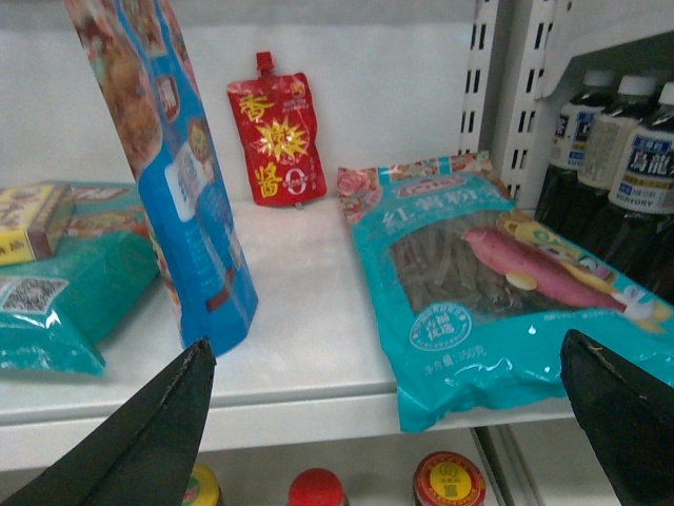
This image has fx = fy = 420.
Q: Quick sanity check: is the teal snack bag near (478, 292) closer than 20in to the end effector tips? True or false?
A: True
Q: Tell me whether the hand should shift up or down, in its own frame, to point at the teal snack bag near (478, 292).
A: Down
